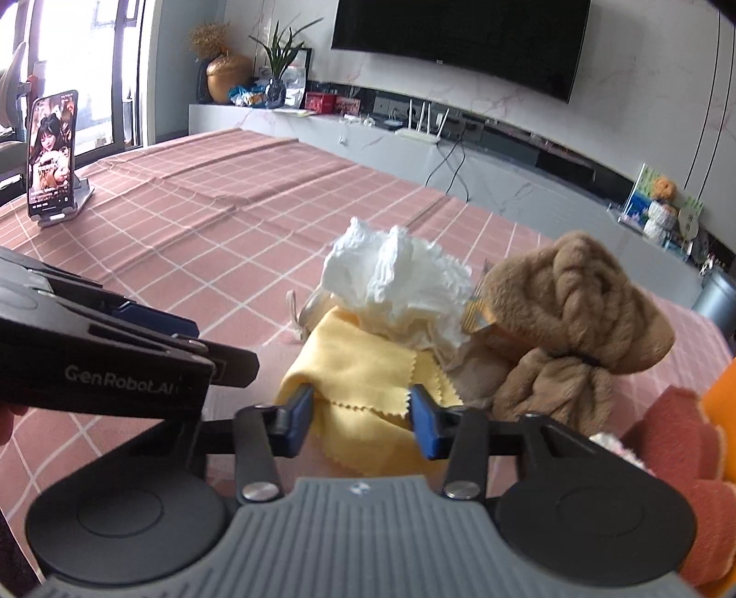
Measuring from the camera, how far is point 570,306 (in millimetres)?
158

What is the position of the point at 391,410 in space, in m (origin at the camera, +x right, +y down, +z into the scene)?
(0.013, 0.043, 0.144)

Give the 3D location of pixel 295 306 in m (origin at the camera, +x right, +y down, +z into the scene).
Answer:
(-0.047, -0.002, 0.240)

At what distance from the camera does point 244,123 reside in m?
1.770

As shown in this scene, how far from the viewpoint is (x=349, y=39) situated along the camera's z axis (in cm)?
137.6

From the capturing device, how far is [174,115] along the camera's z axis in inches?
77.40

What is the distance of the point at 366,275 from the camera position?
195 millimetres

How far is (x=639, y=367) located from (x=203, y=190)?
0.474m

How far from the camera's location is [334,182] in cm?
46.3

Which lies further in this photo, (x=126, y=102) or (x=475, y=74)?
(x=126, y=102)

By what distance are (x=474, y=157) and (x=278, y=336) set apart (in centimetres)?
137.2

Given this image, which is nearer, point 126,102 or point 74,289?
point 74,289

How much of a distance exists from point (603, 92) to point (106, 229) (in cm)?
177.2

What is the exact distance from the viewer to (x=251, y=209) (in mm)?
360

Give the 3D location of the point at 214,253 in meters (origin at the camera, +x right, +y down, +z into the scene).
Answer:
(-0.131, -0.050, 0.282)

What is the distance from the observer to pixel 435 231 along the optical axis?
0.379 meters

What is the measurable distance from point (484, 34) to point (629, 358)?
5.217 feet

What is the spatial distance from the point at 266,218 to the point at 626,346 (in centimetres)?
33.8

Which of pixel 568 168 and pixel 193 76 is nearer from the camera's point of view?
pixel 568 168

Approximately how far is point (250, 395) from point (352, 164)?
0.476 meters

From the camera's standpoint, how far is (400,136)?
55.18 inches

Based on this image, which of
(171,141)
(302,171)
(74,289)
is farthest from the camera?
(171,141)

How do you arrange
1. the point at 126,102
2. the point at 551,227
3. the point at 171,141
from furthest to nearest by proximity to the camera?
the point at 126,102 > the point at 551,227 > the point at 171,141
